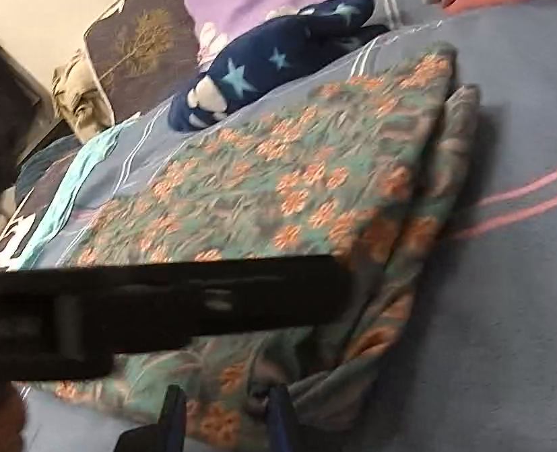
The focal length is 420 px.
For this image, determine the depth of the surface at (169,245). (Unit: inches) 11.6
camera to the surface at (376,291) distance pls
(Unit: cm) 15.4
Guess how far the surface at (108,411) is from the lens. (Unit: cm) 20.4
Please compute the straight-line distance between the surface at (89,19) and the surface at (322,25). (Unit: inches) 56.8
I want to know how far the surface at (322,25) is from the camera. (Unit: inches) 18.6
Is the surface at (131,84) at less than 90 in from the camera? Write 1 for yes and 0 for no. 1
